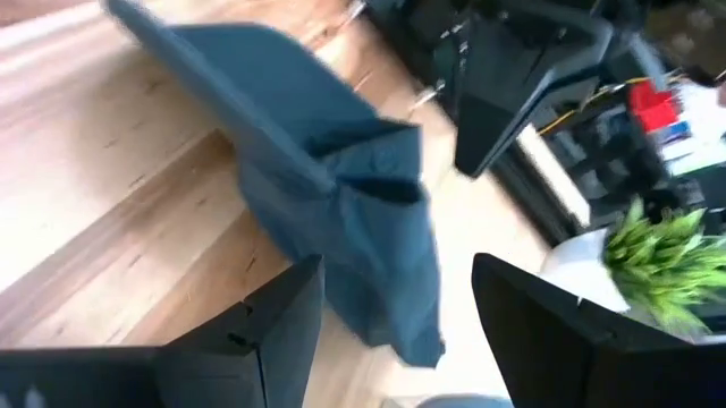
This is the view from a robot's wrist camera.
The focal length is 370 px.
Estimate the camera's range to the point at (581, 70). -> That's 6.9 inches.
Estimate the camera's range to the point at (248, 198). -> It's roughly 8.2 inches from the lens.
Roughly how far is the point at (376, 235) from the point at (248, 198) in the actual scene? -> 4.2 inches or so.
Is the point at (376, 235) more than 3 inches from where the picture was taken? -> yes
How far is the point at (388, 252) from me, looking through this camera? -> 5.1 inches, roughly.
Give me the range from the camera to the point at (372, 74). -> The camera is 13.5 inches from the point at (372, 74).
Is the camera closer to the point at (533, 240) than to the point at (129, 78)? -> no
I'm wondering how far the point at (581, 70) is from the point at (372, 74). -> My estimate is 8.0 inches.
